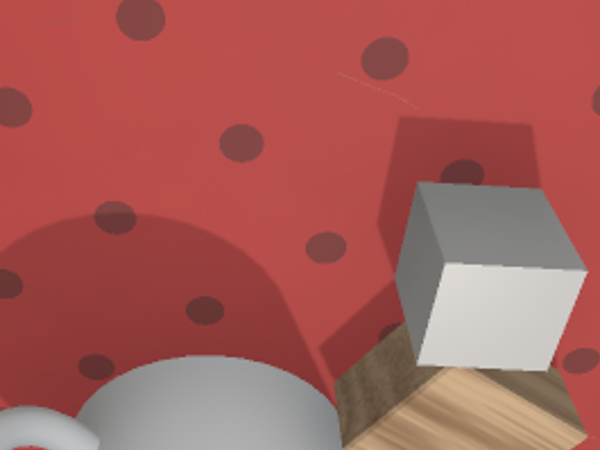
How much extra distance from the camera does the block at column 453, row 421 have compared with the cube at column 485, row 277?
3.8 cm
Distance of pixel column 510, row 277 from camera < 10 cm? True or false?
False
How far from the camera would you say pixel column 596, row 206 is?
20.8 cm
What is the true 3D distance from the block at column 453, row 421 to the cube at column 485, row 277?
5.4 cm
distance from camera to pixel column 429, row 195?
19.5 cm
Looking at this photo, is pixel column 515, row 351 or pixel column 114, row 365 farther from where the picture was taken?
Pixel column 114, row 365
